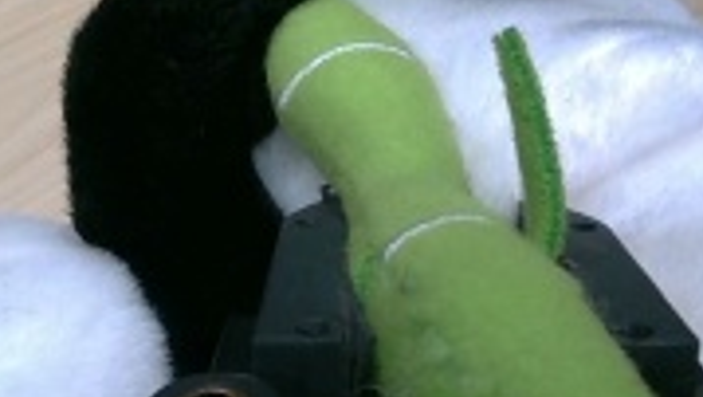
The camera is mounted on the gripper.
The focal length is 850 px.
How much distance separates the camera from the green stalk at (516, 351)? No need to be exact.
3 inches from the camera.

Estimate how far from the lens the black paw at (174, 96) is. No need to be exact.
Roughly 5 inches from the viewpoint.

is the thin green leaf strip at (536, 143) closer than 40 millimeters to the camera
No.

